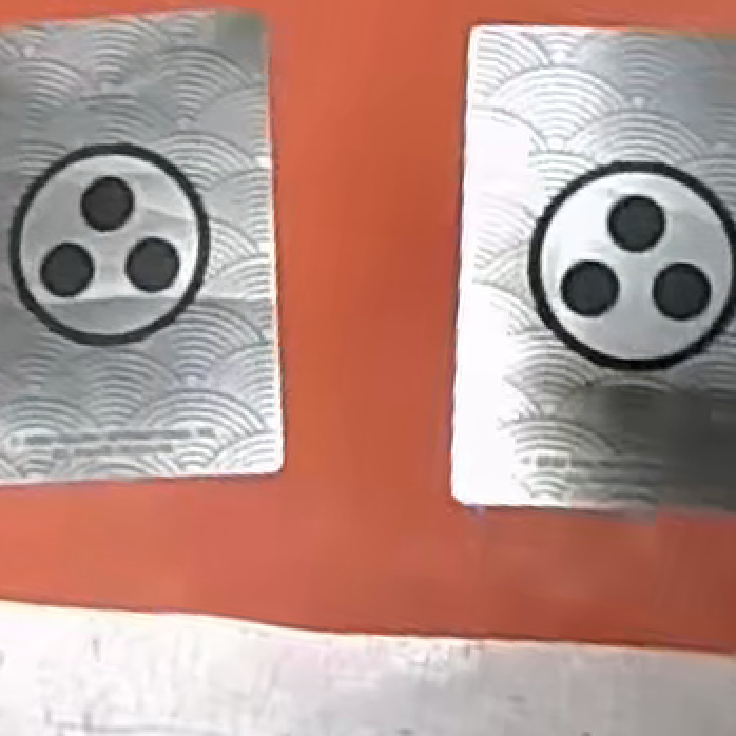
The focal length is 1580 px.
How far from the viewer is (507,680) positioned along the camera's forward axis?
292 mm

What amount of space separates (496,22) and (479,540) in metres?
0.095

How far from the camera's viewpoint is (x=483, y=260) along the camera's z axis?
290 millimetres

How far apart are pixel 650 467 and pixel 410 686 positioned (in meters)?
0.060

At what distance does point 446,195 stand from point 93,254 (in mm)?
67

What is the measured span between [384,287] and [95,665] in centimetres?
8.9

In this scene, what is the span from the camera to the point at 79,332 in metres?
0.295

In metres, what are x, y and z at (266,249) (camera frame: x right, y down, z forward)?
(-0.019, -0.022, 0.294)

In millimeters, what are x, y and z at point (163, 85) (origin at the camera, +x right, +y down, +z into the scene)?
(-39, -54, 298)

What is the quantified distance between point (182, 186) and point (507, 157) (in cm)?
6.1

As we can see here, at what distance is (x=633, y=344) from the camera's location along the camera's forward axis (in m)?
0.286

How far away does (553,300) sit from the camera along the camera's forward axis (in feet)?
0.944

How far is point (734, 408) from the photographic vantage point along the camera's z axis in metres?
0.284

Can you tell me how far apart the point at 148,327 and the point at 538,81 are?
0.086m

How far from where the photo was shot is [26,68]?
0.978 feet

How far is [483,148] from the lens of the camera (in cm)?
29.1

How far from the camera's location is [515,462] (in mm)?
287

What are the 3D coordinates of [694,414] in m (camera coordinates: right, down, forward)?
(0.058, 0.008, 0.285)
